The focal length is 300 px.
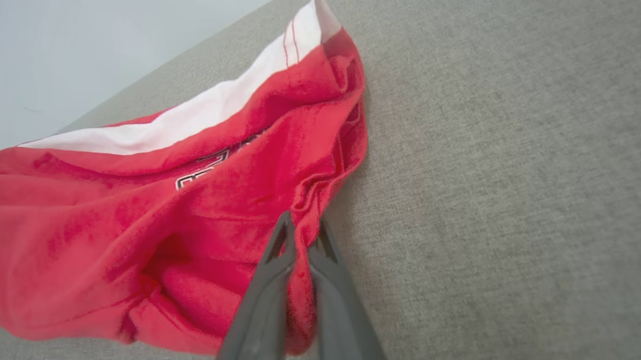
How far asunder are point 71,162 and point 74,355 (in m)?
0.121

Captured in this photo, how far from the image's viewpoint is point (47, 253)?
14.4 cm

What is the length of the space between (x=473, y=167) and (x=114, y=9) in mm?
573

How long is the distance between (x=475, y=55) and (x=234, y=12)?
0.444 meters

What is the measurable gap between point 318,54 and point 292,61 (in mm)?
11

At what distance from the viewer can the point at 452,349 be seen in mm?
84

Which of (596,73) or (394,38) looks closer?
(596,73)

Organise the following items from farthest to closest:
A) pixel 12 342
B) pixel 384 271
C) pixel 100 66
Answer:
pixel 100 66
pixel 12 342
pixel 384 271

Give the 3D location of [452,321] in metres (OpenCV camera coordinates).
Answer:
(0.041, 0.044, 0.087)

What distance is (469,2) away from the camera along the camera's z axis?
0.498 ft

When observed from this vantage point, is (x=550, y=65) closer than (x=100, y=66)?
Yes

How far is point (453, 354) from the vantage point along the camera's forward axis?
83 mm

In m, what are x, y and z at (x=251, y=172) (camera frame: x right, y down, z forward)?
(-0.028, -0.003, 0.119)

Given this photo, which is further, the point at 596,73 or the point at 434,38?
the point at 434,38

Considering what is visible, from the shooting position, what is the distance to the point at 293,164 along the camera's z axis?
0.121 m

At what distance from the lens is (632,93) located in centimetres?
9.6

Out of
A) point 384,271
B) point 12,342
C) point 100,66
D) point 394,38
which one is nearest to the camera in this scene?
point 384,271

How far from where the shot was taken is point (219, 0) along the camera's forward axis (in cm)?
46.1

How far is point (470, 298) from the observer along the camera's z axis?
0.288 feet

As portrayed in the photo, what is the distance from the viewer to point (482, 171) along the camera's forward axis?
104mm

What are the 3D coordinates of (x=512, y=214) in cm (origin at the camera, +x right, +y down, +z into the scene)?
(6.1, 1.1, 9.3)

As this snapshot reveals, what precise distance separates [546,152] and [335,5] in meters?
0.166

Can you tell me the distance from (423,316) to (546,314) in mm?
33
